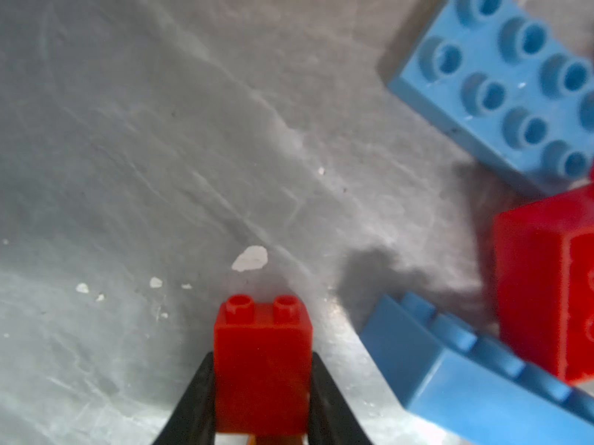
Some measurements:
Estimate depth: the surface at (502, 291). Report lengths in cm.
9.1 centimeters
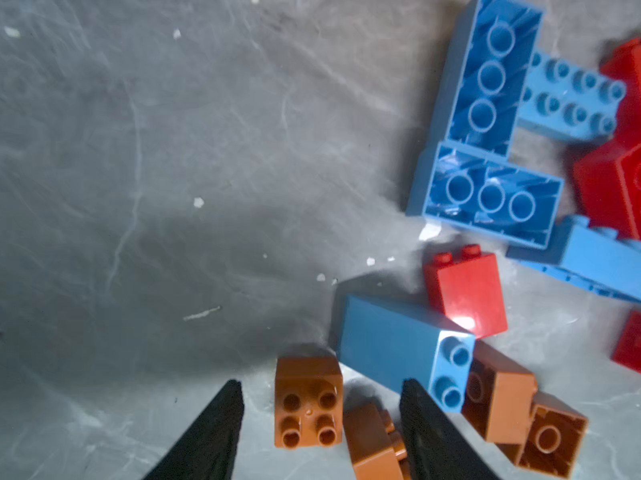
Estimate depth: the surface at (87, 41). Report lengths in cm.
12.7 centimeters
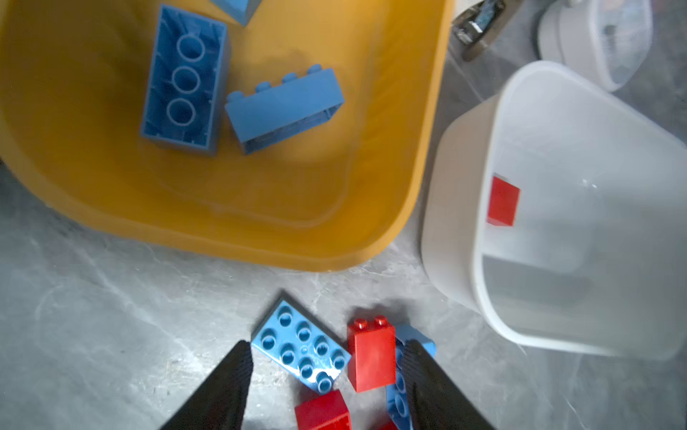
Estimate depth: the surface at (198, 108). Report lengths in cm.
13.7 centimeters
